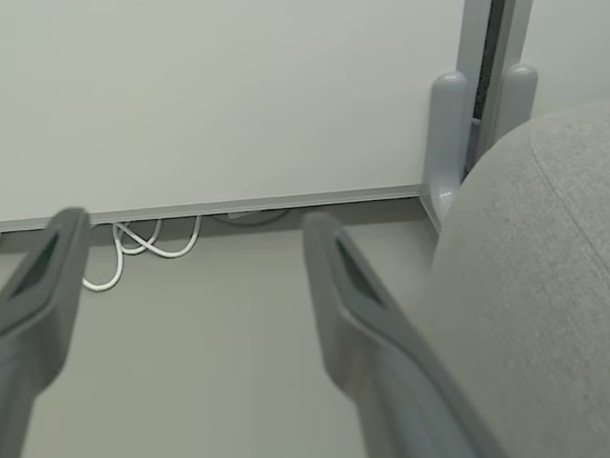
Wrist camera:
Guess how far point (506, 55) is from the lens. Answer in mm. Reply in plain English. The camera is separated from point (506, 55) by 675 mm.
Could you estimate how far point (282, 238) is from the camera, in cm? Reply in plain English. The distance between the lens and point (282, 238) is 82.7 cm.
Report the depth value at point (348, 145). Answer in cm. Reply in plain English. The camera sees point (348, 145) at a depth of 73.0 cm.
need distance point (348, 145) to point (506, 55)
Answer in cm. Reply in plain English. The distance from point (348, 145) to point (506, 55) is 20.8 cm.
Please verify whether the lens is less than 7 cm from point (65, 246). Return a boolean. False
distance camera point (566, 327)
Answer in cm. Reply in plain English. From the lens, point (566, 327) is about 29.8 cm away.
